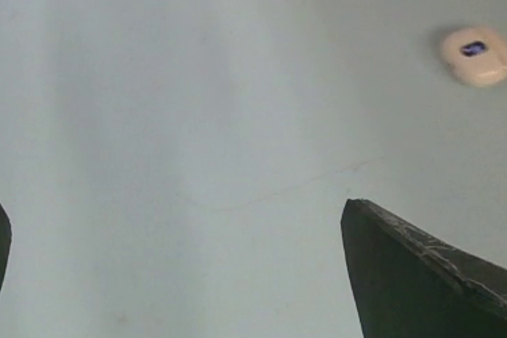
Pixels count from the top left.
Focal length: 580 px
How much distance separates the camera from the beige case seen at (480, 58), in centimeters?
45.4 centimeters, roughly.
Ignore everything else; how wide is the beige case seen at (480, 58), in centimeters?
4.7 centimeters or so.
